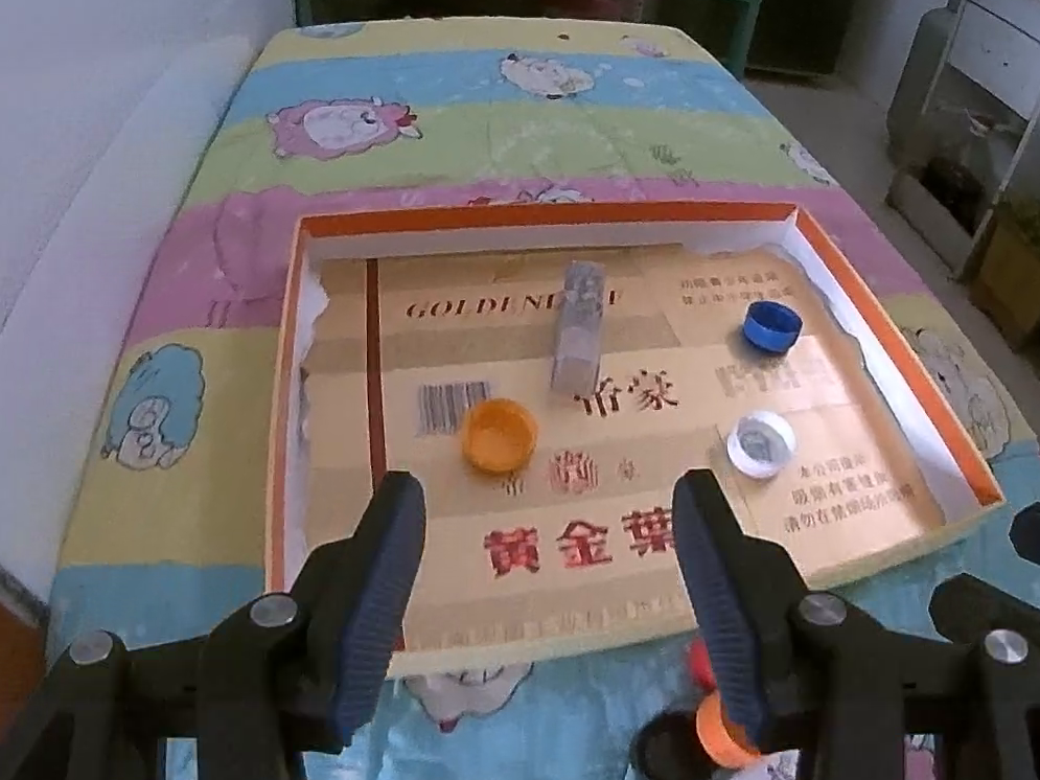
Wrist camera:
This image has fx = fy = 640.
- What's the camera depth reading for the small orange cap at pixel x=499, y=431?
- approx. 26.0 centimetres
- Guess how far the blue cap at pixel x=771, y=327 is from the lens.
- approx. 32.5 centimetres
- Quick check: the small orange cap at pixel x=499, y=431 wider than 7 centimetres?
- no
